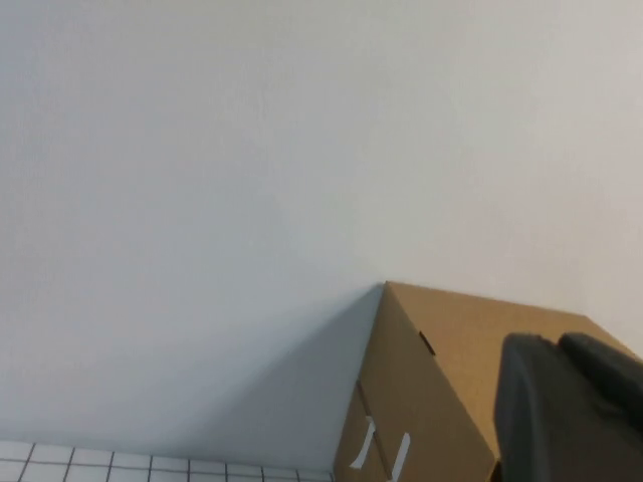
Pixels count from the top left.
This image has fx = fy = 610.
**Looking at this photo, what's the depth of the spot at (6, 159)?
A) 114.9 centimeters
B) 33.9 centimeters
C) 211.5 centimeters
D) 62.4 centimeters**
D

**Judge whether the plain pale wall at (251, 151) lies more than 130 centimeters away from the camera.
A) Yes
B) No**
B

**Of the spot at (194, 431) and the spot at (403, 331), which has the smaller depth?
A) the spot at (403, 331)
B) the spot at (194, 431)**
A

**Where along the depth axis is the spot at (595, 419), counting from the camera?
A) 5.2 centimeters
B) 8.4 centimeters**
B

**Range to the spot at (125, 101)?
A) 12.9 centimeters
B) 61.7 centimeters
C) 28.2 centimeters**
B

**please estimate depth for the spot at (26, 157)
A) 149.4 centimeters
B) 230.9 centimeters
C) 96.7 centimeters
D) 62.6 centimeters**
D

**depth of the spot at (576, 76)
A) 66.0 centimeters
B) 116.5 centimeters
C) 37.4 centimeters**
A

